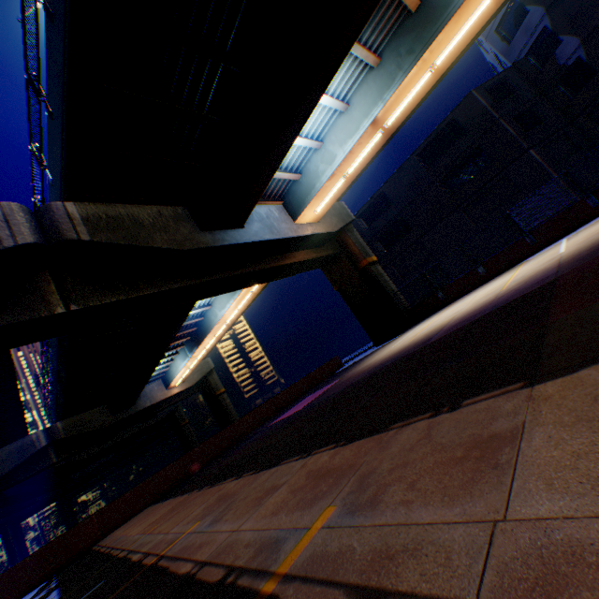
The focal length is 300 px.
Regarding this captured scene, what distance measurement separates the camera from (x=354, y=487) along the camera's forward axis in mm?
2557

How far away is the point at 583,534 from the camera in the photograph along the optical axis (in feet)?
3.56

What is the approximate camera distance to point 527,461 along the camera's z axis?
1599mm

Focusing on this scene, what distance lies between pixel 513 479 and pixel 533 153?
1042 inches

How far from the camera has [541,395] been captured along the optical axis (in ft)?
6.97

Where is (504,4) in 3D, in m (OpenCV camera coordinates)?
(8.39, -12.12, 12.29)

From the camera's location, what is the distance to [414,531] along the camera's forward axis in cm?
163

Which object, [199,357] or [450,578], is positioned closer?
[450,578]

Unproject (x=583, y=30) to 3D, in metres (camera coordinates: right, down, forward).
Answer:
(16.82, -15.93, 17.73)

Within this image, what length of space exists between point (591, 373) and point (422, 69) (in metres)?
12.4

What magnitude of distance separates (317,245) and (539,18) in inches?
810

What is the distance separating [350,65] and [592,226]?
32.1 ft

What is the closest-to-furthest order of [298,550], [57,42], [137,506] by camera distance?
[298,550] < [57,42] < [137,506]

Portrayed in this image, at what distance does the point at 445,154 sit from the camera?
78.3 ft

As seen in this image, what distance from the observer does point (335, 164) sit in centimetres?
1303

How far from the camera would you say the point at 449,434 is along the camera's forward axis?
7.88 feet

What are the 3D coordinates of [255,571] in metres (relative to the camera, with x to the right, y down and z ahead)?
(-0.33, 2.04, 2.24)

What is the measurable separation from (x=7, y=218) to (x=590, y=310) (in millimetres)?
11863

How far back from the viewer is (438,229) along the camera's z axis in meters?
25.5

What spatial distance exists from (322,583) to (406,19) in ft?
46.7

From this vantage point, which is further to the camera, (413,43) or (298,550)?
(413,43)

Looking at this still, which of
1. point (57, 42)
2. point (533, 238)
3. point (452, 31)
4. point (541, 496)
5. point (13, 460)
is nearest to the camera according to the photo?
point (541, 496)

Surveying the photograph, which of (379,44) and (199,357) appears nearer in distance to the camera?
(379,44)
